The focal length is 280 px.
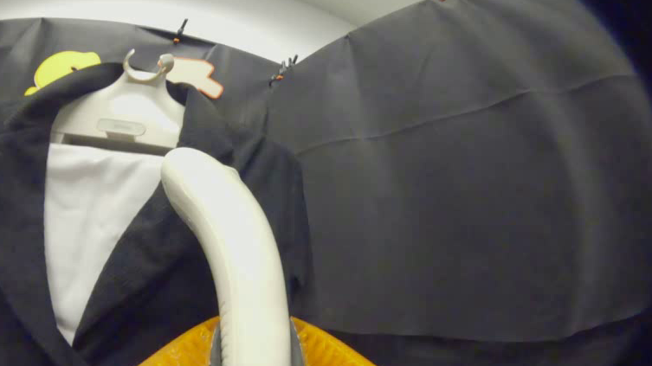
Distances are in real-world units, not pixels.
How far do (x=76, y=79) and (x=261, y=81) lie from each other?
0.682 m

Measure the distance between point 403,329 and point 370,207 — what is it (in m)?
0.226

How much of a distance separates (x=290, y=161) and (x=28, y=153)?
0.246 metres

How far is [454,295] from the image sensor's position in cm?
32.0

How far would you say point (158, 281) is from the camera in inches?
6.25

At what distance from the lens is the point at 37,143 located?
0.130m

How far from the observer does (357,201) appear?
468 millimetres

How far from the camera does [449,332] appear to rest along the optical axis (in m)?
0.304

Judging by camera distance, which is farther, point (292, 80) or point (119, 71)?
point (292, 80)

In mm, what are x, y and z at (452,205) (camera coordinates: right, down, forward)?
(180, 31, 362)

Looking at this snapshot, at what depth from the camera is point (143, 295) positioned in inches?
5.91

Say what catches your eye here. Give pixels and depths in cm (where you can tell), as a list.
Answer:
- garment steamer (237,265): 10.1 cm
- white shirt (93,221): 15.4 cm
- pale hanger (125,113)

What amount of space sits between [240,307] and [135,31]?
2.832ft

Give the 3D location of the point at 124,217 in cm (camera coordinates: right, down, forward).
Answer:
(-14.9, 2.8, 16.8)

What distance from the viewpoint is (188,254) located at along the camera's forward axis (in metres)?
0.177

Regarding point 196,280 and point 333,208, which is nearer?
point 196,280

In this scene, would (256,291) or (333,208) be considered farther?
(333,208)

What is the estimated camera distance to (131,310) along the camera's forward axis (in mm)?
142
